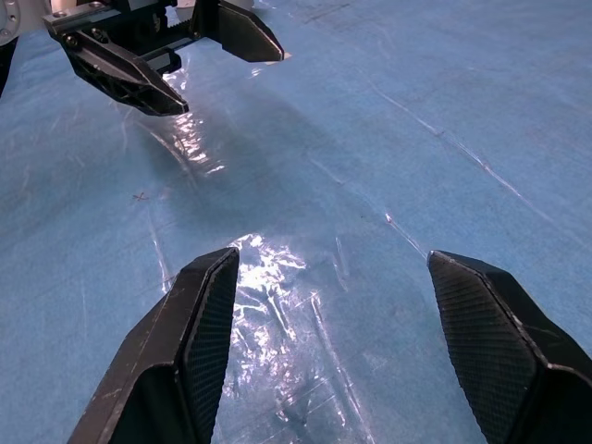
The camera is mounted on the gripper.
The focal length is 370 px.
Is the camera more than 0.4 metres away from the blue sheet at <388, 139>?
a. Yes
b. No
b. No
Find the depth of the spot at <18, 185>.
a. 0.496 metres
b. 0.295 metres
c. 0.834 metres
b. 0.295 metres
i need the depth for the spot at <253, 383>
a. 0.095 metres
b. 0.041 metres
c. 0.145 metres
d. 0.062 metres
c. 0.145 metres
Would the spot at <196, 346> be farther from the viewpoint than the spot at <541, 166>?
a. Yes
b. No
b. No
How far does the spot at <305, 147> lie from the point of view of this shot?
a. 0.235 metres
b. 0.382 metres
a. 0.235 metres
How much distance separates the camera from the spot at <281, 251>?
a. 0.103 metres
b. 0.185 metres
b. 0.185 metres
Estimate the camera's range to the spot at <249, 254>.
a. 0.392 metres
b. 0.090 metres
c. 0.043 metres
d. 0.188 metres
d. 0.188 metres
Now find how far the blue sheet at <388, 139> is from the spot at <249, 254>.
a. 0.238 metres
b. 0.111 metres
c. 0.052 metres
b. 0.111 metres
